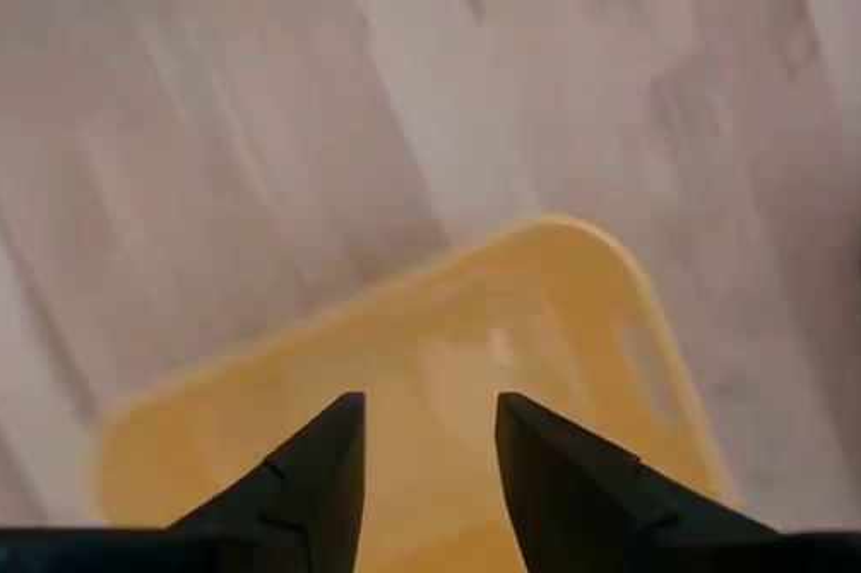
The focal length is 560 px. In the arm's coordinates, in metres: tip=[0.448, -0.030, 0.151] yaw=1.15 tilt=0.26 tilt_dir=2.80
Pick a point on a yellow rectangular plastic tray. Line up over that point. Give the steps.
Yellow rectangular plastic tray: pixel (411, 411)
Going straight down, the gripper lands at: (408, 322)
Gap right in the picture ≈ 0.001 m
Gap up in the picture ≈ -0.042 m
Picture right, in the arm's axes = (cos(yaw), sin(yaw)) = (cos(1.15), sin(1.15)) = (0.408, 0.913)
Picture up, in the arm's axes = (-sin(yaw), cos(yaw)) = (-0.913, 0.408)
Move = gap right × picture right + gap up × picture up = 0.001 × (0.408, 0.913) + (-0.042) × (-0.913, 0.408) = (0.039, -0.016) m
Goal = tip + move = (0.448, -0.030) + (0.039, -0.016) = (0.487, -0.046) m
Length of the move = √(0.039² + (-0.016)²) = 0.042 m
Lined up before the move (within 0.02 m)? 0.042 ≥ 0.02, so no
